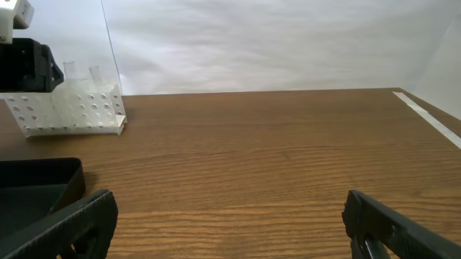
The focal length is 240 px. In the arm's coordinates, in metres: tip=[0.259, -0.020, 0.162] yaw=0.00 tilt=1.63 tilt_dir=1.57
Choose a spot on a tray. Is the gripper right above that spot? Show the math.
Tray: pixel (42, 183)
Spot straight below the gripper: below the picture
Gap right in the picture ≈ -0.280 m
Gap up in the picture ≈ 0.160 m
Picture right, in the arm's axes = (cos(yaw), sin(yaw)) = (cos(0.00), sin(0.00)) = (1.000, 0.000)
Picture up, in the arm's axes = (-sin(yaw), cos(yaw)) = (0.000, 1.000)
Move = gap right × picture right + gap up × picture up = -0.280 × (1.000, 0.000) + 0.160 × (0.000, 1.000) = (-0.280, 0.160) m
Target = tip + move = (0.259, -0.020) + (-0.280, 0.160) = (-0.021, 0.140) m
Distance to move = √((-0.280)² + 0.160²) = 0.322 m
Lined up (within 0.02 m)? 0.322 ≥ 0.02, so no
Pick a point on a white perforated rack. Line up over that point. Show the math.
White perforated rack: pixel (79, 110)
Spot straight below the gripper: below the picture
Gap right in the picture ≈ -0.293 m
Gap up in the picture ≈ 0.296 m
Picture right, in the arm's axes = (cos(yaw), sin(yaw)) = (cos(0.00), sin(0.00)) = (1.000, 0.000)
Picture up, in the arm's axes = (-sin(yaw), cos(yaw)) = (0.000, 1.000)
Move = gap right × picture right + gap up × picture up = -0.293 × (1.000, 0.000) + 0.296 × (0.000, 1.000) = (-0.293, 0.296) m
Target = tip + move = (0.259, -0.020) + (-0.293, 0.296) = (-0.034, 0.276) m
Distance to move = √((-0.293)² + 0.296²) = 0.416 m
Lined up to begin with (within 0.02 m)? 0.416 ≥ 0.02, so no
